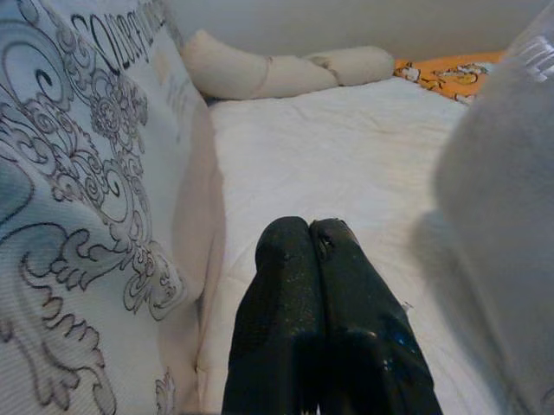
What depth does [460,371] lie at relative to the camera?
1.097ft

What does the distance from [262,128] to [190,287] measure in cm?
59.7

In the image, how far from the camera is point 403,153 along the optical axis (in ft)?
2.442

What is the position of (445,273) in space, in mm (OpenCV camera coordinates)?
(205, 77, 439)

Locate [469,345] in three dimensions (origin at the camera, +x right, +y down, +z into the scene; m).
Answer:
(0.190, 0.133, 0.355)

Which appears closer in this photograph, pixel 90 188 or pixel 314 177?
pixel 90 188

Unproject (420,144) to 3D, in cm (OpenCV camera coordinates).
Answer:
(30.8, -14.6, 77.7)

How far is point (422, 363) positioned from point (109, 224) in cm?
18.8

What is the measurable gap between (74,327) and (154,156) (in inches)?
10.73

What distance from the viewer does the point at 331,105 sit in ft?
3.357

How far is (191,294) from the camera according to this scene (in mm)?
380

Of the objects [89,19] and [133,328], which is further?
[89,19]

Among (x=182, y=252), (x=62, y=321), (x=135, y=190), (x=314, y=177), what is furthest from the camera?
(x=314, y=177)

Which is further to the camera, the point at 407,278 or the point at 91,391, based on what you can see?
the point at 407,278

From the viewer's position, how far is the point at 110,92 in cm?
31.4

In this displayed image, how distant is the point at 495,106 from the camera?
12.84 inches

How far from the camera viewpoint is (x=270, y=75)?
3.676 feet

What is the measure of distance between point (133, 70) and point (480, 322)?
1.615 ft

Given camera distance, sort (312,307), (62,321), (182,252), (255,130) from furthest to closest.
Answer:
(255,130)
(182,252)
(62,321)
(312,307)

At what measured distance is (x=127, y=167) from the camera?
309 mm

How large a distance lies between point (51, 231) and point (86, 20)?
0.899ft

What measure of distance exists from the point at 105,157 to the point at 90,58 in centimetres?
9.0

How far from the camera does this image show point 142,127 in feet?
1.271
